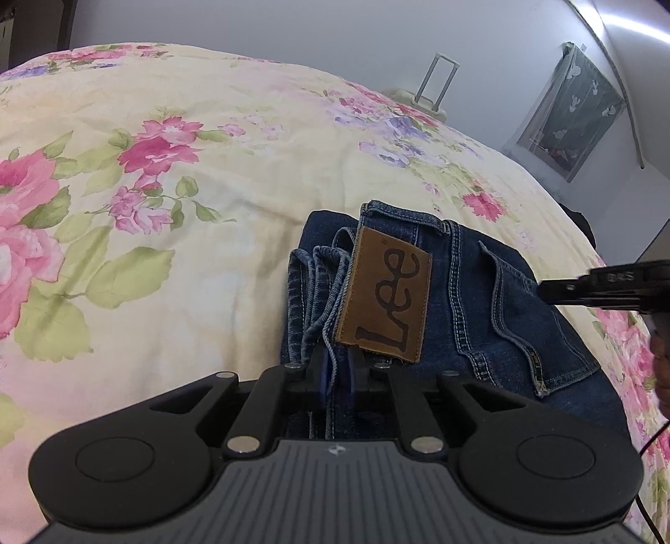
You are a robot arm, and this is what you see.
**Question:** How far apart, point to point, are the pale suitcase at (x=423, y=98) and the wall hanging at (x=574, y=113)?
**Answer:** roughly 58.2 inches

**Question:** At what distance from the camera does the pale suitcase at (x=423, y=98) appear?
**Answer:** The depth is 65.2 inches.

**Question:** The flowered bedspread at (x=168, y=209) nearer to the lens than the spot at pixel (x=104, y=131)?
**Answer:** Yes

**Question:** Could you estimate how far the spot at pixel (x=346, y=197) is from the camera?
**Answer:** Estimated at 11.8 inches.

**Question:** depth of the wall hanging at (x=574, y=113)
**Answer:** Approximately 68.9 inches.

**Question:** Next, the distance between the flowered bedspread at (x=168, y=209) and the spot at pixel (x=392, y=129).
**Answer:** The distance is about 18.9 inches.

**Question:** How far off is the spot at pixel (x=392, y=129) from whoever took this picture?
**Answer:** Approximately 21.5 inches.

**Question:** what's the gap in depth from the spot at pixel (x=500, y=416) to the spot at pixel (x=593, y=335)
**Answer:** By about 9.6 inches.

